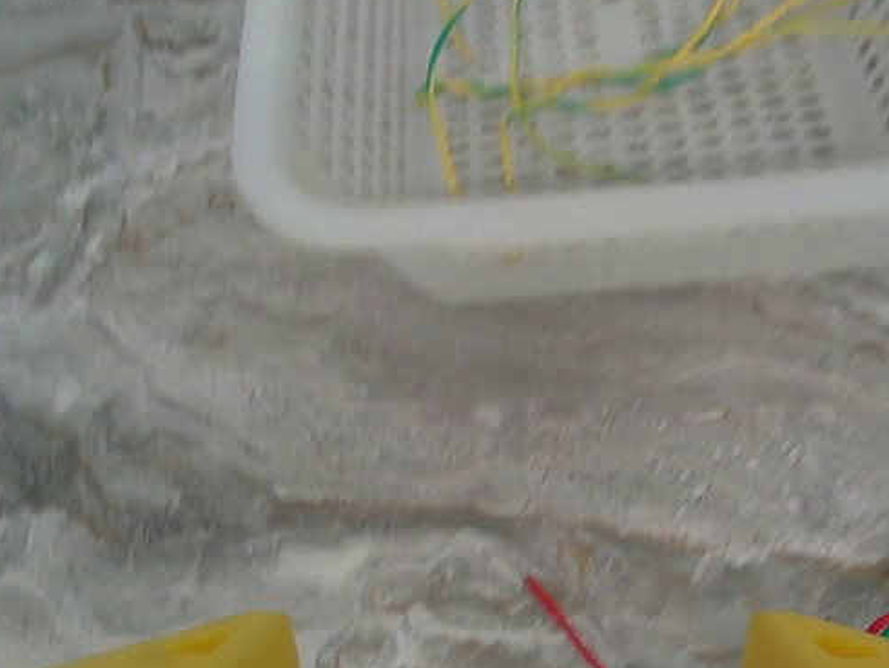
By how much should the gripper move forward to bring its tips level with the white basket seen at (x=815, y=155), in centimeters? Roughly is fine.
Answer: Approximately 25 centimetres
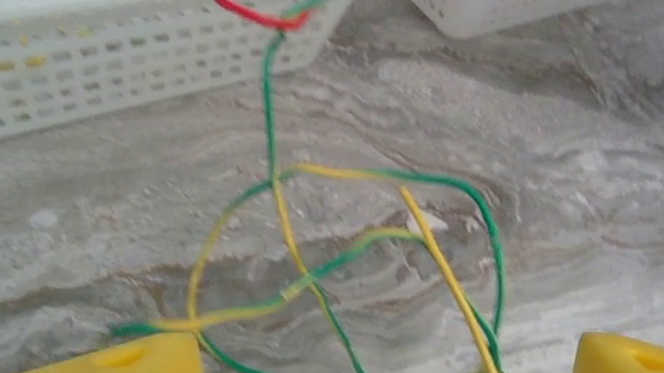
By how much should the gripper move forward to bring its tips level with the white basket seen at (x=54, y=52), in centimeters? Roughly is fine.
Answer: Approximately 15 centimetres
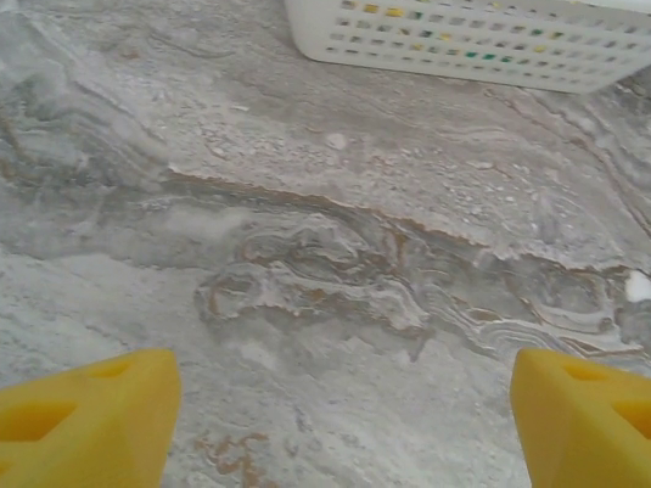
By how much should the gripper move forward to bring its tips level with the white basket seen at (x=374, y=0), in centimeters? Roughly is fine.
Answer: Approximately 16 centimetres
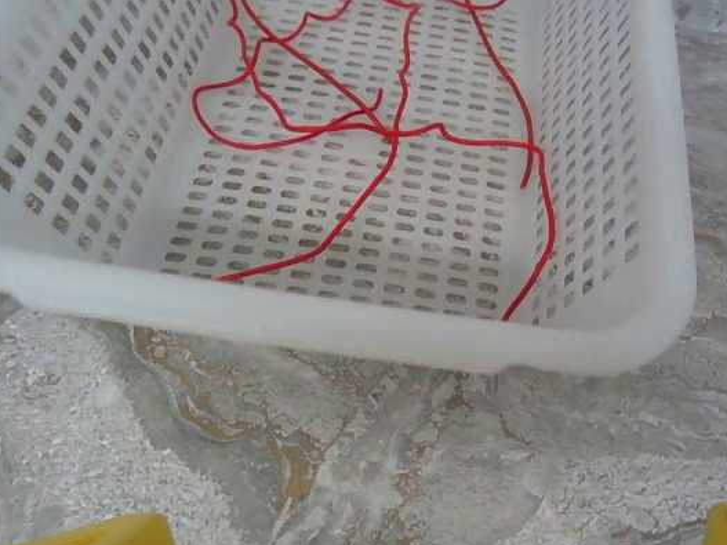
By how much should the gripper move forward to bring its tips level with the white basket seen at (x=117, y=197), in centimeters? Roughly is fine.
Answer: Approximately 17 centimetres
